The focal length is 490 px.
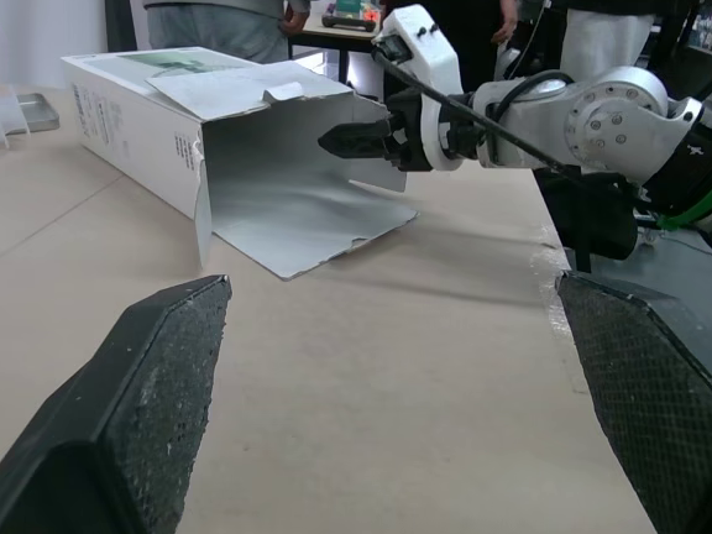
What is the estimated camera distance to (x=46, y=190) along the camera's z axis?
398mm

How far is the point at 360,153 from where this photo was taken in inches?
15.82

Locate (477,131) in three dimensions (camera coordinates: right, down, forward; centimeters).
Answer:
(8.5, -9.5, 33.3)

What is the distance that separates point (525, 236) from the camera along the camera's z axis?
1.269 ft

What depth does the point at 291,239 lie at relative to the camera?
35.9 centimetres

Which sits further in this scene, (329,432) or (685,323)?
(329,432)

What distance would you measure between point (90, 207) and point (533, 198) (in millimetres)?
381

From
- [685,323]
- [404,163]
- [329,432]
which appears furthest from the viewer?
[404,163]

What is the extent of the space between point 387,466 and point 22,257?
26.8cm

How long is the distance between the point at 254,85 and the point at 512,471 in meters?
0.329

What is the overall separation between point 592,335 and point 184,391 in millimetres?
72

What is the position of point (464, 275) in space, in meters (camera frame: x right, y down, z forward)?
(0.076, 0.005, 0.335)

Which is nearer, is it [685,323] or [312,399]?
[685,323]

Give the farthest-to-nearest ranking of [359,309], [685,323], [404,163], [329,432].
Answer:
[404,163], [359,309], [329,432], [685,323]

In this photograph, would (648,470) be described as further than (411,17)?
No

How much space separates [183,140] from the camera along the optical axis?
342mm

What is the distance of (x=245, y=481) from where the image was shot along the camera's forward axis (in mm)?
194

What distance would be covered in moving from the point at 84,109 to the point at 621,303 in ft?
1.643

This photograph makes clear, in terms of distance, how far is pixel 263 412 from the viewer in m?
0.224

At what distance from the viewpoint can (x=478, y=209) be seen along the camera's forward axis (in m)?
0.423

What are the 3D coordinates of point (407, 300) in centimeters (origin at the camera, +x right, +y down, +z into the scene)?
(3.3, 2.1, 30.5)

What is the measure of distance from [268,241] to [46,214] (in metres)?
0.170

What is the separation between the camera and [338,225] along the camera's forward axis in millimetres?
380
